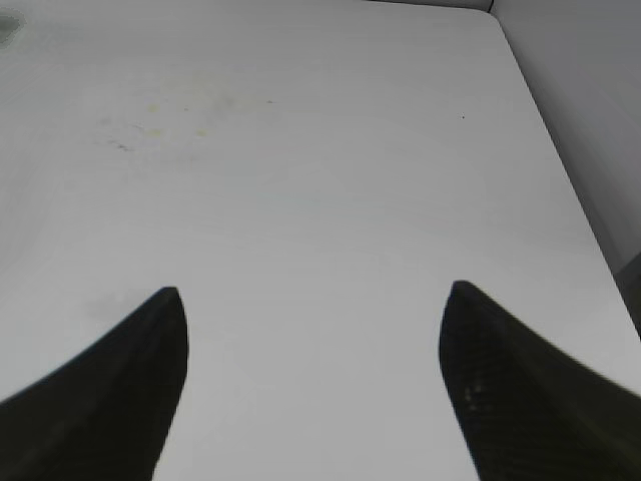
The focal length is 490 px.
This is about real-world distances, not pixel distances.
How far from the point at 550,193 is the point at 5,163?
462mm

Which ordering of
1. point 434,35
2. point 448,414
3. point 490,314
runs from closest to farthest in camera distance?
point 490,314 → point 448,414 → point 434,35

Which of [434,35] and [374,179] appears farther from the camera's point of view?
[434,35]

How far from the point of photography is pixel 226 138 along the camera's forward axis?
0.45 meters

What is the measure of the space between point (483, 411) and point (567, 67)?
1.649 feet

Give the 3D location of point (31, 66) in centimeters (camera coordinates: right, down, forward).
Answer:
(-28.5, -15.2, 48.5)

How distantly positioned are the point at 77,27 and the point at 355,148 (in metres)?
0.33

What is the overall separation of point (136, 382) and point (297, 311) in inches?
10.20

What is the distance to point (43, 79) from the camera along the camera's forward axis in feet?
1.55

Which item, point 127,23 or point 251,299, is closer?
point 251,299

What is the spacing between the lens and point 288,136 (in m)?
0.46

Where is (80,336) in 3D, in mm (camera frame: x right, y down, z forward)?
(-157, 74, 321)

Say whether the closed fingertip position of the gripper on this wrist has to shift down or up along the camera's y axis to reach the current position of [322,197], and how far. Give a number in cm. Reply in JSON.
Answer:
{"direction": "up", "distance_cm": 4.6}

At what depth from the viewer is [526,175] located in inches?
17.66

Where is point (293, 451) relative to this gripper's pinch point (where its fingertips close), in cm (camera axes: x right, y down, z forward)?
(-1.6, 10.8, 16.7)

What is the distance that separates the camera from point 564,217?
1.380 feet

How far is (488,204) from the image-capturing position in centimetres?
42.3

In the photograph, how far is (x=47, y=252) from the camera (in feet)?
1.17

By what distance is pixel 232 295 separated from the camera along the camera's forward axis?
349mm

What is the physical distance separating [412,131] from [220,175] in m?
0.19

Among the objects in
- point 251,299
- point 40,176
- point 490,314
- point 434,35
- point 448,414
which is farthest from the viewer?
point 434,35

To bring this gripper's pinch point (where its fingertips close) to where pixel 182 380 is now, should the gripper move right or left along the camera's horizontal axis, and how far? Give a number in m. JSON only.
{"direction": "left", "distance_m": 0.032}

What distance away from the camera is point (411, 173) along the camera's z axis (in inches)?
17.26

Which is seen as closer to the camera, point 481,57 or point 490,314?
point 490,314

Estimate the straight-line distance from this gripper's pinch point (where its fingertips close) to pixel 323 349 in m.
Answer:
0.22

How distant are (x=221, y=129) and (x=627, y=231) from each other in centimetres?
37.1

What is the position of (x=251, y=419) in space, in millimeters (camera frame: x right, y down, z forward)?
(-43, 119, 298)
